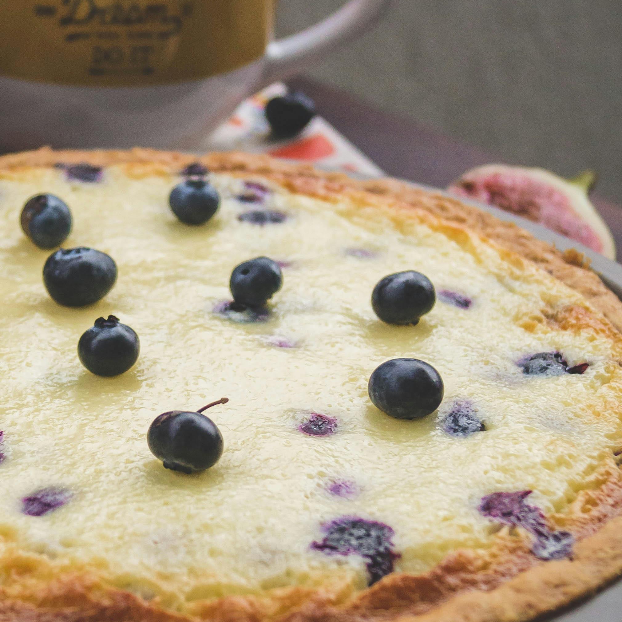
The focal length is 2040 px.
Determine whether the halved fig at <540, 200> or the spot at <256, 451> is closer to the camera.
(A) the spot at <256, 451>
(B) the halved fig at <540, 200>
Answer: (A)
Next, the distance between the mug handle at <355, 5> and the halved fig at <540, 200>.
(A) 9.1 centimeters
(B) 13.7 centimeters
(C) 6.1 centimeters
(D) 4.0 centimeters
Answer: (A)
What's the camera's distance to the spot at <368, 425>?
(A) 171.8 centimeters
(B) 91.4 centimeters
(C) 25.8 centimeters
(D) 48.6 centimeters
Answer: (D)
